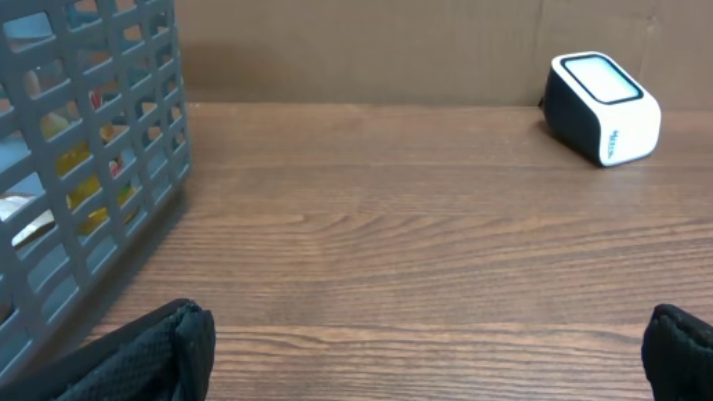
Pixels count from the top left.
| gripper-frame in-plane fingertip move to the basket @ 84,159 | Left 7.5 inches; down 1.4 inches |
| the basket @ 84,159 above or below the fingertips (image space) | Above |
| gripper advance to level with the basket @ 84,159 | 6.3 inches |
